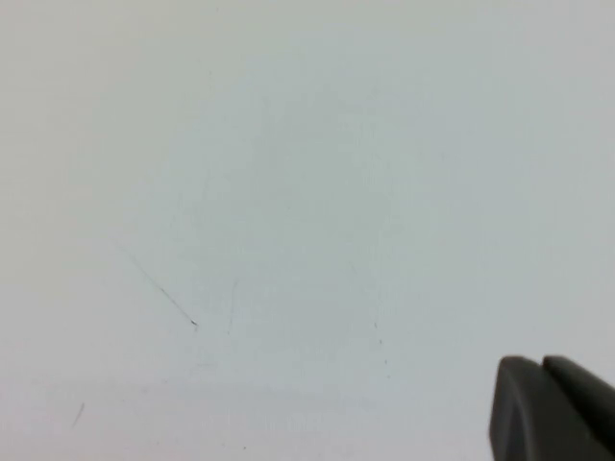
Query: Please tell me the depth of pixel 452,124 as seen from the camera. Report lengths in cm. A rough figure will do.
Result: 39 cm or so.
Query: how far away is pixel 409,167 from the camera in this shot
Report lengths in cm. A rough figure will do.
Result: Its depth is about 39 cm.
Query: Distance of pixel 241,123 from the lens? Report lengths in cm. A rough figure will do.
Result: Estimated at 40 cm.
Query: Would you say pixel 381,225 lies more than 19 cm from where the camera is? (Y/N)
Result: Y.
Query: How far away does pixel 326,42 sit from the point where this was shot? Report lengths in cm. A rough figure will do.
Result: Estimated at 40 cm.
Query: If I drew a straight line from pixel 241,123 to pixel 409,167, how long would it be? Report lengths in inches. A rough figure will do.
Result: Estimated: 5 in.
